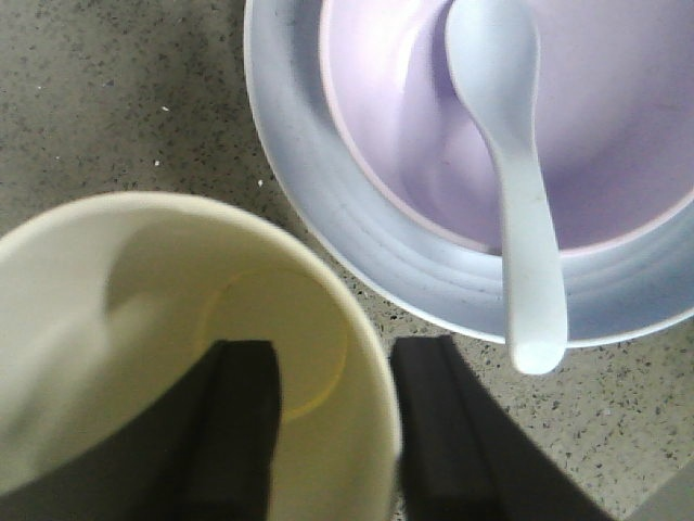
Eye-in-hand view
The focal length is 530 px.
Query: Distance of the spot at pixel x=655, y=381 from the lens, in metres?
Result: 0.22 metres.
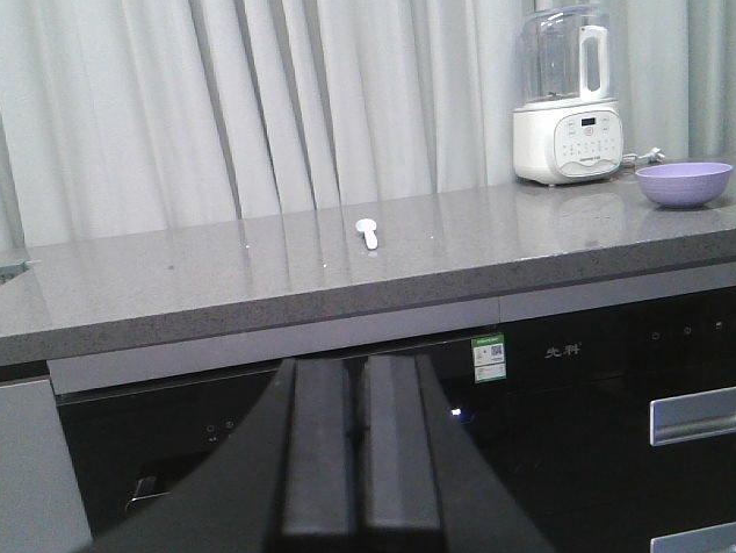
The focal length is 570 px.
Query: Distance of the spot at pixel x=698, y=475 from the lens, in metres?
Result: 0.90 metres.
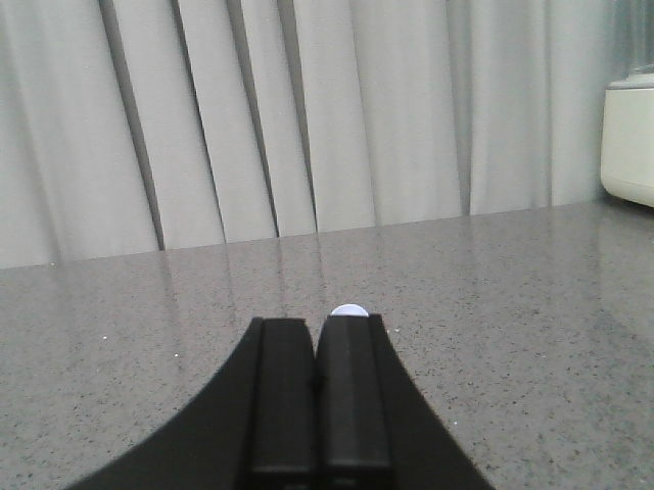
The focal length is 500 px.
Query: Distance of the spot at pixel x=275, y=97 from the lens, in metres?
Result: 0.72 metres.
